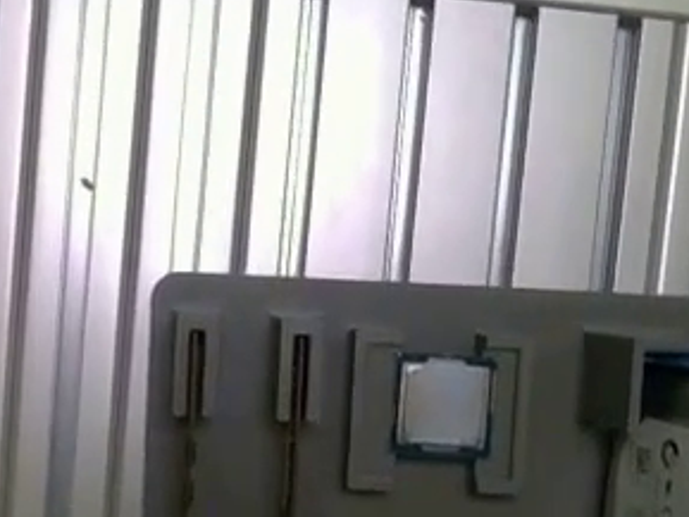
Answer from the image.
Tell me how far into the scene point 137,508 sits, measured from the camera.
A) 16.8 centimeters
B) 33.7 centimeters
B) 33.7 centimeters
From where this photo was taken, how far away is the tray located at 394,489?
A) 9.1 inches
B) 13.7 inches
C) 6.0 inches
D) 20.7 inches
B) 13.7 inches
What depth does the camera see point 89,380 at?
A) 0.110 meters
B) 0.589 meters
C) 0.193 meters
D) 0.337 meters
D) 0.337 meters
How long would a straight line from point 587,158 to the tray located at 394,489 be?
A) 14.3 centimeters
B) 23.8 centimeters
A) 14.3 centimeters
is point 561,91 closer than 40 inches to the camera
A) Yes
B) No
A) Yes
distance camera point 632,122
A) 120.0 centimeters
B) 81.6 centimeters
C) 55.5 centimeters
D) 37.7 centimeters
D) 37.7 centimeters
